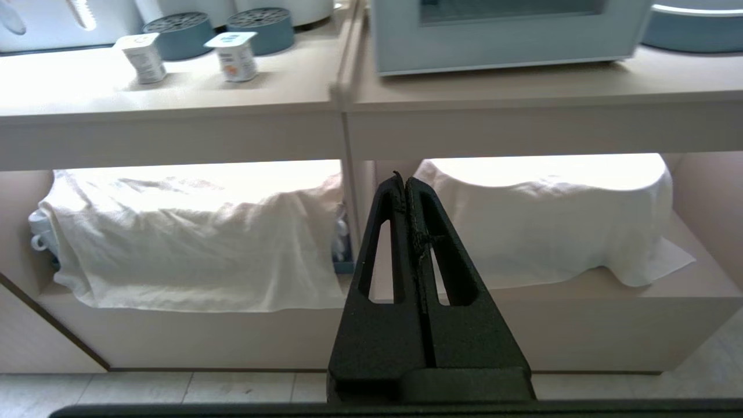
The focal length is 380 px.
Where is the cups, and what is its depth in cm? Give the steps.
Pixel: (235, 56)
Edges: (230, 32), (231, 82)
Size in the image = √((231 − 230)² + (82 − 32)²) = 50 px
True size ≈ 7.3 cm
Depth = focal length × true size / size in the image = 380 × 7.3 / 50 = 55.5 cm
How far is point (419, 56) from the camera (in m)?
0.55
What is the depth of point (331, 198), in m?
0.85
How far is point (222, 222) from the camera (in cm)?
86.3
